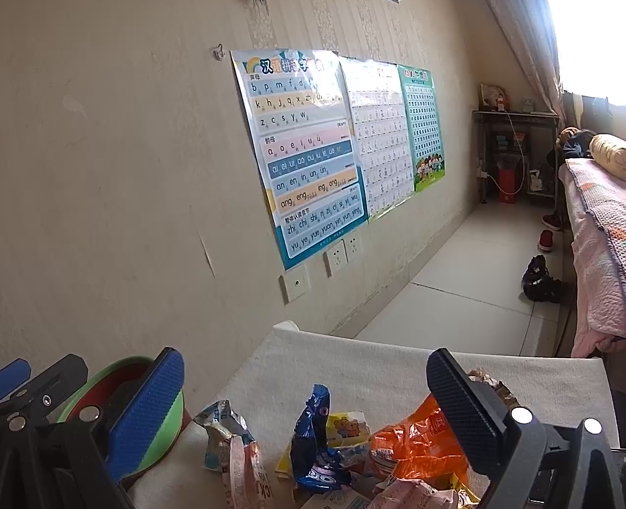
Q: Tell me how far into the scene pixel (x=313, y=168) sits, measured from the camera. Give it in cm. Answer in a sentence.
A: I'd say 80.6 cm.
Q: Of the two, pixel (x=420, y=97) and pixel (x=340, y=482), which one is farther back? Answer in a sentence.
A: Pixel (x=420, y=97) is further away.
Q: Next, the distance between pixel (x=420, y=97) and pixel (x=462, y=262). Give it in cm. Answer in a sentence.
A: It's about 83.2 cm.
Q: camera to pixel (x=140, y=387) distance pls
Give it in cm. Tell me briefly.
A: 7.2 cm, roughly.
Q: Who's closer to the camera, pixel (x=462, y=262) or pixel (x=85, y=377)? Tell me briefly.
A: Looks like pixel (x=85, y=377).
